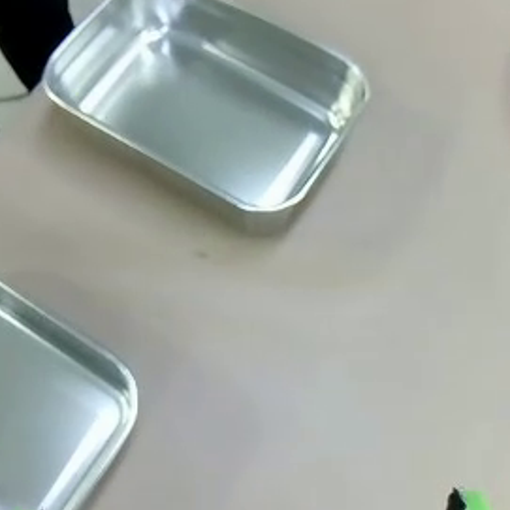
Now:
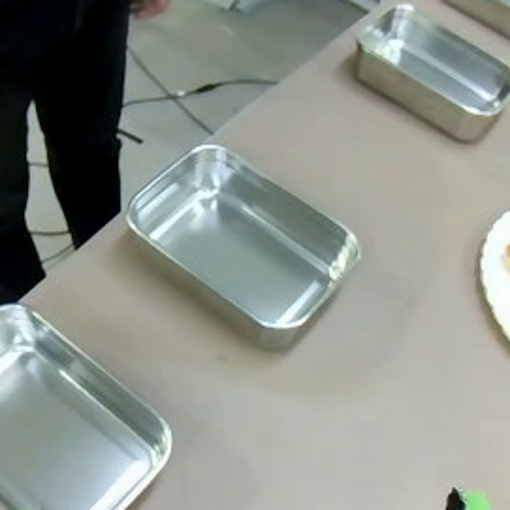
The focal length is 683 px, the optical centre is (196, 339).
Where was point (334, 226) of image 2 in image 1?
[328, 58]
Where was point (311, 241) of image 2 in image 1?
[301, 80]
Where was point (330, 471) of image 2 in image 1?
[358, 390]
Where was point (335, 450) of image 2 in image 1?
[363, 361]
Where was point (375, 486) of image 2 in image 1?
[419, 404]
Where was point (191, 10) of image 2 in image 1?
out of view
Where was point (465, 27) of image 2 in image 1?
out of view
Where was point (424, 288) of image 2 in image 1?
[455, 128]
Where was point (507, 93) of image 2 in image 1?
out of view
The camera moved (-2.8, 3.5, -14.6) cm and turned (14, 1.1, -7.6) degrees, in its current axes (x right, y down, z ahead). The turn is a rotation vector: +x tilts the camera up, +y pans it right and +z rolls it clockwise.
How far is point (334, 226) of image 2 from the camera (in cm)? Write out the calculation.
In image 1: (328, 58)
Lens distortion: too large to triangulate
Depth by eye ≈ 58.5 cm
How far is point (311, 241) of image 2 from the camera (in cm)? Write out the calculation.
In image 1: (301, 80)
Lens distortion: too large to triangulate
Depth by eye ≈ 60.9 cm
